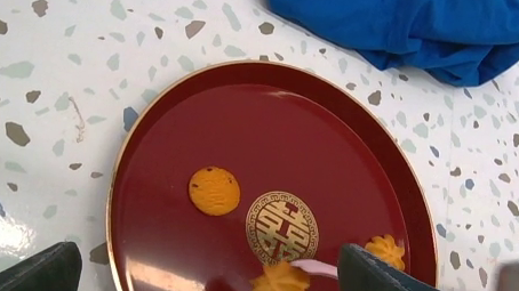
(1) Would a line sliding down from the top of the photo reach the round cookie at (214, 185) before the gold emblem?
A: yes B: no
Solution: A
(2) Cropping away the lower part of the picture bit by bit, which of the gold emblem or the round cookie is the last to remain?
A: the round cookie B: the gold emblem
Solution: A
